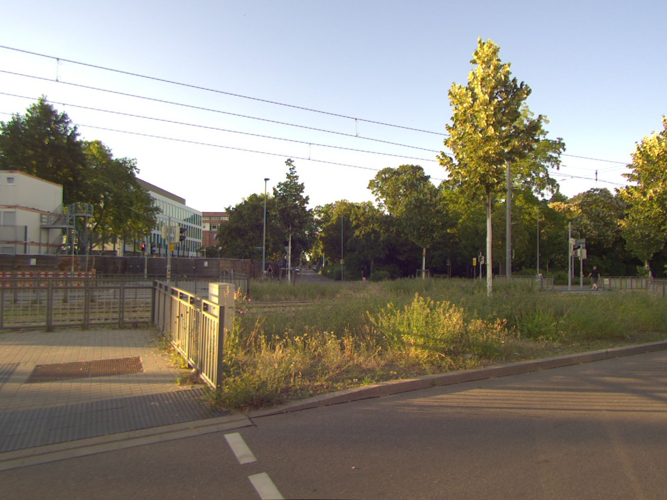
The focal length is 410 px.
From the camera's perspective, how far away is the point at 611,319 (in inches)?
335

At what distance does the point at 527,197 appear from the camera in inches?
2041

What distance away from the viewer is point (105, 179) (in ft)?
177

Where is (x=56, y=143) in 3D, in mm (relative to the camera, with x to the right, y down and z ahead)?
(-29251, -10838, 41892)

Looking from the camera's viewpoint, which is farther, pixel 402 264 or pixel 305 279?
pixel 402 264

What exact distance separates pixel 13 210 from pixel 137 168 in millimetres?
27985

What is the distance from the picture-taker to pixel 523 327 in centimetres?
788

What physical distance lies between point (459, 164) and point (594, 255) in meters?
55.3

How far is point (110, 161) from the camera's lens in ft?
192

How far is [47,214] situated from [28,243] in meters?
3.63

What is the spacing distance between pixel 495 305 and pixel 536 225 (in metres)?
50.4

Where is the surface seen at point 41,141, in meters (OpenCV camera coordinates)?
(-30.71, -11.03, 41.75)

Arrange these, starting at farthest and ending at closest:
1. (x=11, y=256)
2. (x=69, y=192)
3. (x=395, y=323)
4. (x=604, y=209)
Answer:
(x=604, y=209) → (x=69, y=192) → (x=11, y=256) → (x=395, y=323)

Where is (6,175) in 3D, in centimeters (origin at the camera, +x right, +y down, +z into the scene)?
(-2699, -590, 3254)

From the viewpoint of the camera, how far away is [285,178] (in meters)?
20.6

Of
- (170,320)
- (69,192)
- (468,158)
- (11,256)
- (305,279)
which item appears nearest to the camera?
(170,320)

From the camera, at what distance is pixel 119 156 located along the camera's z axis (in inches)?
2284

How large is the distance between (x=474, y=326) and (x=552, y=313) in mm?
3170

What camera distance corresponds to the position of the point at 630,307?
9.07 metres

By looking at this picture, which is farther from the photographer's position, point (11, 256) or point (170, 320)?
point (11, 256)

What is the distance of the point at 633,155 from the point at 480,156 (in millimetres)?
8871

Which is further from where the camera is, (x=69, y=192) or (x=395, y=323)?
(x=69, y=192)

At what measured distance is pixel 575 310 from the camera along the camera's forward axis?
27.0ft
